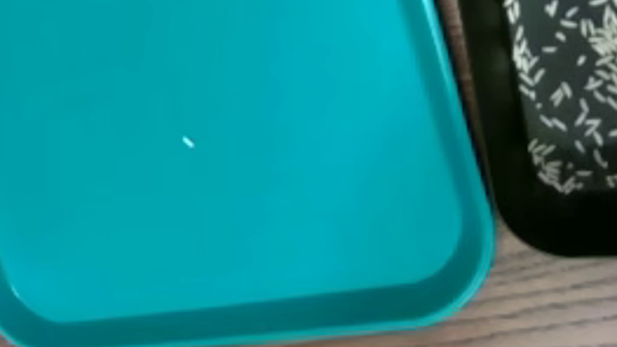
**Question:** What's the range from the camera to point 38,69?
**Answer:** Roughly 38.9 centimetres

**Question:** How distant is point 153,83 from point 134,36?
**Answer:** Roughly 2.5 centimetres

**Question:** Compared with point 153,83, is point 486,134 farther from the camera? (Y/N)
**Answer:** N

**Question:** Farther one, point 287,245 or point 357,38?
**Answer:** Point 287,245

